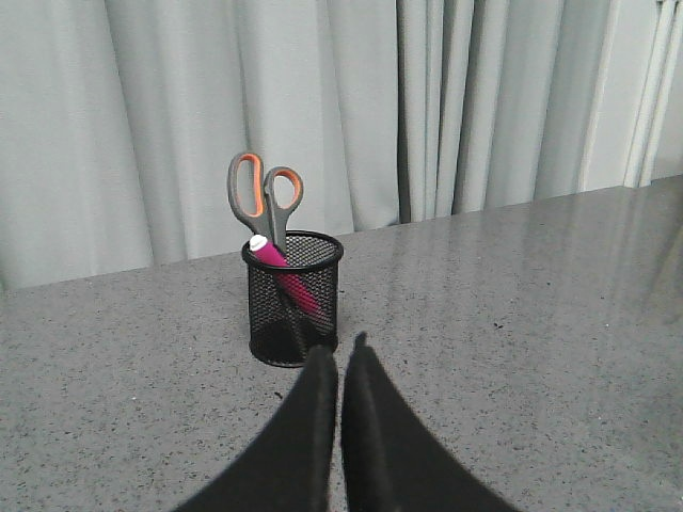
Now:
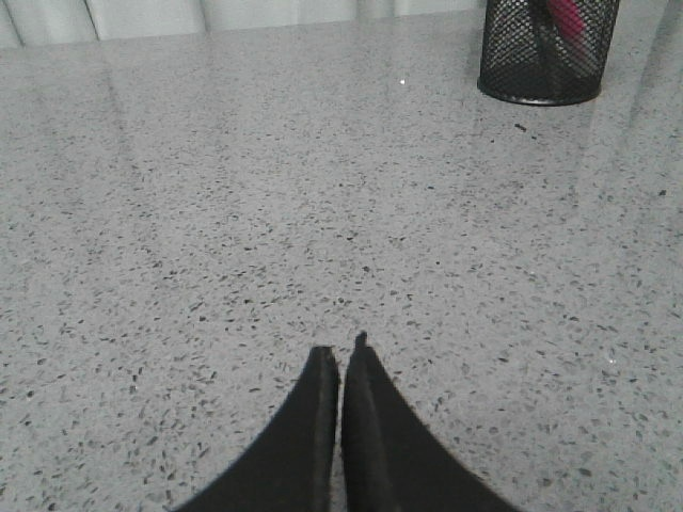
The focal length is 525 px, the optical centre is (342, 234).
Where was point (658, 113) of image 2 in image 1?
hidden
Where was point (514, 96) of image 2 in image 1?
[275, 360]
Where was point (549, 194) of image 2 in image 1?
hidden
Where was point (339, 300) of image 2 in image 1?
out of view
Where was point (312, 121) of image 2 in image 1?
[107, 408]
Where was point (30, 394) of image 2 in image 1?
out of view
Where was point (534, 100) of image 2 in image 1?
[289, 364]
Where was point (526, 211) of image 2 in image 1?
hidden
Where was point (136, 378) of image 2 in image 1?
out of view
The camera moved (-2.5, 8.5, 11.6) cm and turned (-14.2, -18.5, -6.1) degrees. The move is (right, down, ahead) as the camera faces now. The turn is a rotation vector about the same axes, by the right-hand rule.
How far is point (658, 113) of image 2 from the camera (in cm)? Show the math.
Same point in image 1: hidden, so can't triangulate
Estimated depth ≈ 32.0 cm
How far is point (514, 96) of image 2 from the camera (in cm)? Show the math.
Same point in image 1: (275, 360)
Lens distortion: small
With the camera's turn undone = (275, 360) rotated by (14.2, 18.5, 6.1) degrees = (440, 229)
Parallax in y = 229 - 96 = 133 px
Pixels from centre = 229 - 234 = -5 px
Depth = (focal length * move down - pixels from centre * move ahead) / parallax = (525 * 8.5 - (-5) * 11.6) / 133 = (4462.5 - (-58)) / 133 = 4520.5 / 133 = 34.0 cm
